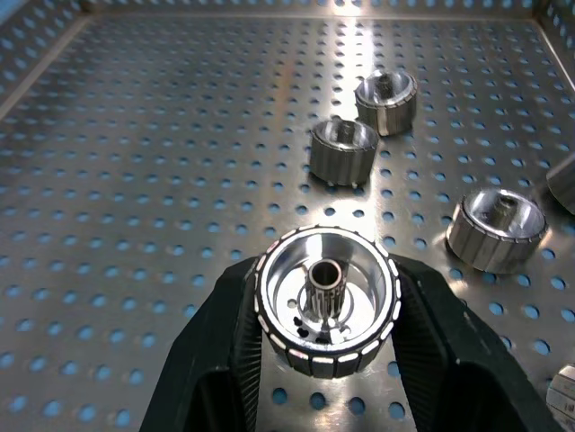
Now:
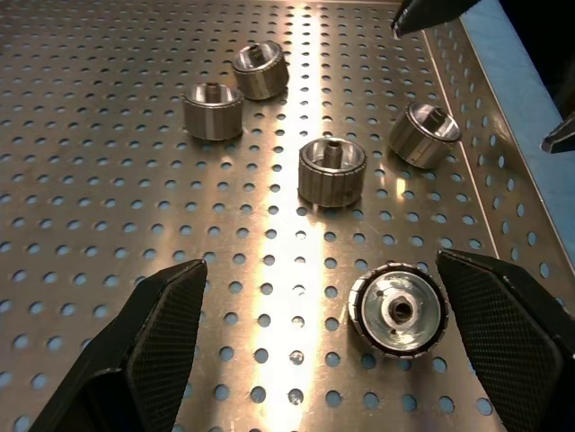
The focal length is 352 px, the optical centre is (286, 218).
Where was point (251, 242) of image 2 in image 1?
hidden
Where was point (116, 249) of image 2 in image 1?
hidden
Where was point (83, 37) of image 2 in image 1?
[177, 60]
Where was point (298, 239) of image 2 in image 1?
hidden
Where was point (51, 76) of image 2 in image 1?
[150, 103]
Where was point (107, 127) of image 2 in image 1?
[217, 163]
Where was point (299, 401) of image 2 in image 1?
out of view
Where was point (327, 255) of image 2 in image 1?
hidden
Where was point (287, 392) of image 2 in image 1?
out of view
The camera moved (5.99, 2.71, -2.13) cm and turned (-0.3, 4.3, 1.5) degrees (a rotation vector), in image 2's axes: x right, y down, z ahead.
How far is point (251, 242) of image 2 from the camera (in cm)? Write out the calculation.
Match in image 1: hidden, so can't triangulate
Depth: about 18.0 cm
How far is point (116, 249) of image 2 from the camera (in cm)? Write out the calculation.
Match in image 1: hidden, so can't triangulate
Depth: about 17.8 cm
